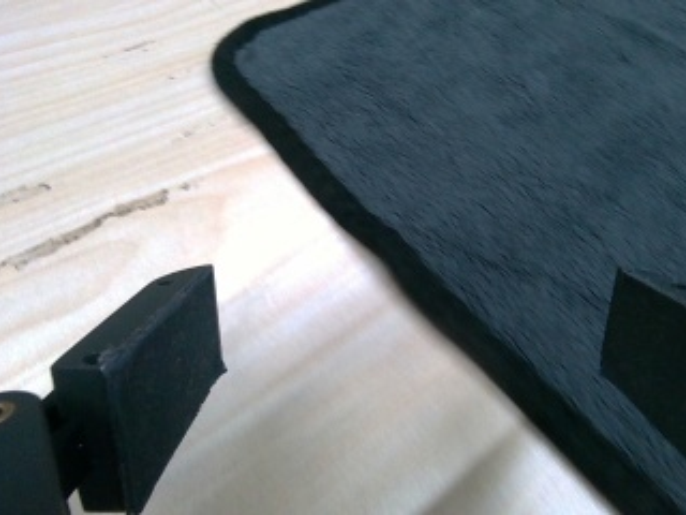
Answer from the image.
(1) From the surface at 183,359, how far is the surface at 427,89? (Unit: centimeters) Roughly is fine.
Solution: Best guess: 15 centimeters.
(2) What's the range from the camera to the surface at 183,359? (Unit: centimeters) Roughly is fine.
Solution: 8 centimeters or so.
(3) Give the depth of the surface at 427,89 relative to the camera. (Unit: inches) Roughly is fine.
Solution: Approximately 8 inches.
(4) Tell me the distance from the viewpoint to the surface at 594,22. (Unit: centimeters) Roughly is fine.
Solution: Around 23 centimeters.
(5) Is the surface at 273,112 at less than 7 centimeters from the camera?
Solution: No
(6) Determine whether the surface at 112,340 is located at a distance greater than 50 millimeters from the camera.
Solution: Yes
